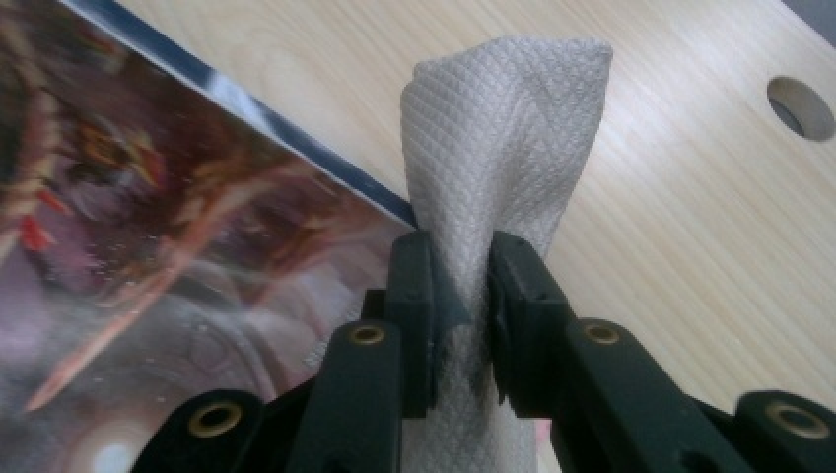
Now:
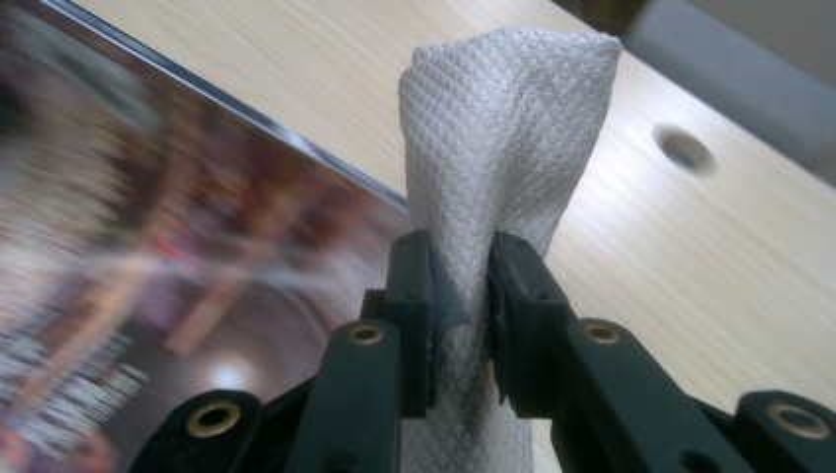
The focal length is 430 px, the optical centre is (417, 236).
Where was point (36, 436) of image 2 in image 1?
out of view
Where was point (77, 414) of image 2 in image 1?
out of view
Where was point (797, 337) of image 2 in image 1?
out of view
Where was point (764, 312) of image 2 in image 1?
out of view
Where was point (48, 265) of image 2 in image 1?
out of view
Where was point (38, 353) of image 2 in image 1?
out of view
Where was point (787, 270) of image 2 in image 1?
out of view
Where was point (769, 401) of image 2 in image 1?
on the gripper
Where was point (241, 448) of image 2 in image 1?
on the gripper
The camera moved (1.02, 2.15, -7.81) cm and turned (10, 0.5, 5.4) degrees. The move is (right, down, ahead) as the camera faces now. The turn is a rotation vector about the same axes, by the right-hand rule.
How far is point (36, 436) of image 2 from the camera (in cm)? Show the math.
Same point in image 1: out of view, so can't triangulate
Depth ≈ 16.4 cm
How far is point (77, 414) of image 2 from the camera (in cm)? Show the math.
Same point in image 1: out of view, so can't triangulate
Depth ≈ 17.0 cm
